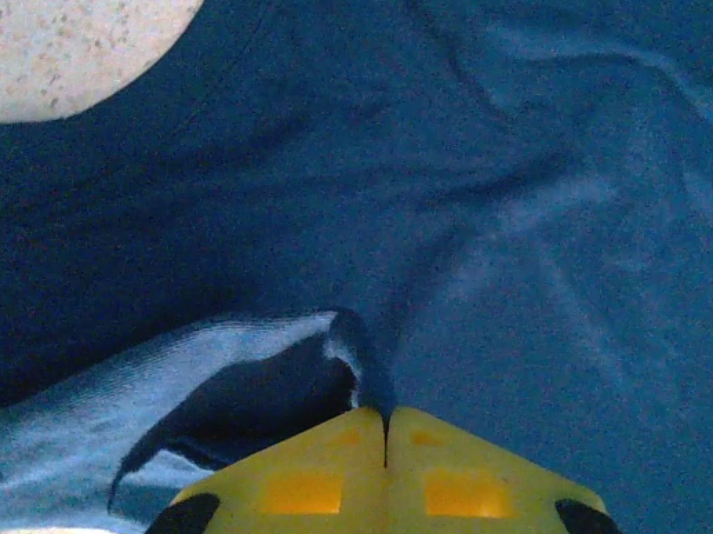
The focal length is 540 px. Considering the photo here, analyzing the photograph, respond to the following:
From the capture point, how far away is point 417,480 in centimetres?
6.8

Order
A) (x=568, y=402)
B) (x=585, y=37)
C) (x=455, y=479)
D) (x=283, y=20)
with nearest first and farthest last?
(x=455, y=479) → (x=283, y=20) → (x=585, y=37) → (x=568, y=402)

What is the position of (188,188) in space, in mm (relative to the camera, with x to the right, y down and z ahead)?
(-69, -33, 223)

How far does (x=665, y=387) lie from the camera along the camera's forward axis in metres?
0.31

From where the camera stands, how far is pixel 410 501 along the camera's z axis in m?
0.06

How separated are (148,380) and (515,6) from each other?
227mm

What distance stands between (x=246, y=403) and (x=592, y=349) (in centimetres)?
19.2

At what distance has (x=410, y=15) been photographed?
234 mm

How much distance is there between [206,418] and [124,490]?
2.08 inches

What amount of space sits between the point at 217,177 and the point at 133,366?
8.4 cm

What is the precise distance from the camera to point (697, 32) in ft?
0.91

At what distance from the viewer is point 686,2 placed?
27.2 cm

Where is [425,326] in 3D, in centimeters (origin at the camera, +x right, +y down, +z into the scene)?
(3.4, 2.9, 26.2)

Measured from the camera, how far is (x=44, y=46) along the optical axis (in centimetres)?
20.2

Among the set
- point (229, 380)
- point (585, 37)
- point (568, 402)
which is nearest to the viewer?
point (229, 380)

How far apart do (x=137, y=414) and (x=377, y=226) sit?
12.4cm

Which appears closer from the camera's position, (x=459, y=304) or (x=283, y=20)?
(x=283, y=20)

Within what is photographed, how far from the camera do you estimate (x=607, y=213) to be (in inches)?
10.90

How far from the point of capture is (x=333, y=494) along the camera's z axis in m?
0.07

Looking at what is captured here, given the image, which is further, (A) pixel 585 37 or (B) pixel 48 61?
(A) pixel 585 37

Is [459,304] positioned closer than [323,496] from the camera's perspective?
No

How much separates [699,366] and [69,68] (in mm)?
360

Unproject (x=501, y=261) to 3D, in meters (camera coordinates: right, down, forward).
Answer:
(0.072, -0.003, 0.266)
